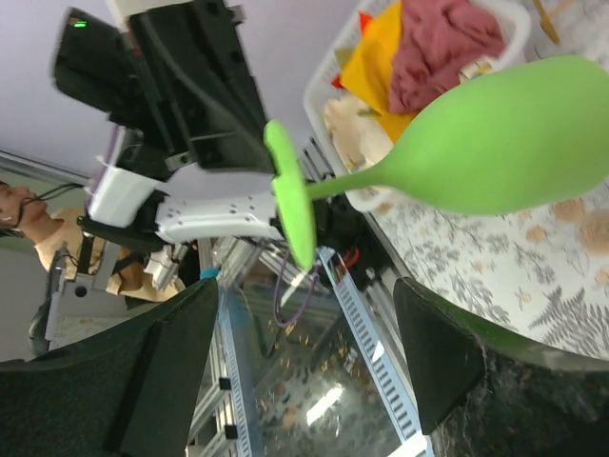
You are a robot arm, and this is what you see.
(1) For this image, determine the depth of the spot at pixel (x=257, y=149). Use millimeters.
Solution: 205 mm
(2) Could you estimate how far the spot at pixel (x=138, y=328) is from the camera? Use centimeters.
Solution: 8.9 cm
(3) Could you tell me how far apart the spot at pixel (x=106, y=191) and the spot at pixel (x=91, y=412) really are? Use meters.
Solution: 0.455 m
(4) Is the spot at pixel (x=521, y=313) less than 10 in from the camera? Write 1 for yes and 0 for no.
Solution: 0
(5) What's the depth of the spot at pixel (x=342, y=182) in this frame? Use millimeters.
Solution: 189 mm
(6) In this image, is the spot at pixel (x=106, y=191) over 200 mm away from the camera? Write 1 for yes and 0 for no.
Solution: 1
